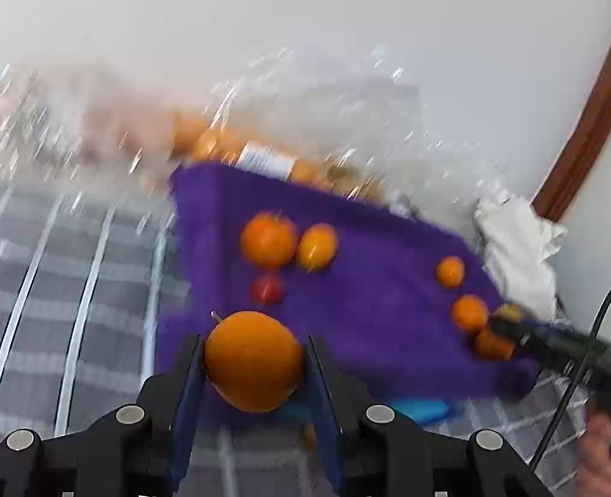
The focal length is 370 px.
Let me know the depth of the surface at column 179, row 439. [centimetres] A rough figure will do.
Somewhere near 7 centimetres.

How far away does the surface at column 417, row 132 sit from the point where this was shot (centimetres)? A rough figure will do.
It's roughly 49 centimetres from the lens.

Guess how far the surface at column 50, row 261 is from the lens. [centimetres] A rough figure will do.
Close to 20 centimetres.

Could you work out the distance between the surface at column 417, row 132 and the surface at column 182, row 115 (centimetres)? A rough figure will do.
They're about 32 centimetres apart.

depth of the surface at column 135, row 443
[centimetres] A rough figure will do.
Roughly 6 centimetres.

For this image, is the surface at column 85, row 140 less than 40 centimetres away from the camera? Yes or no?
Yes

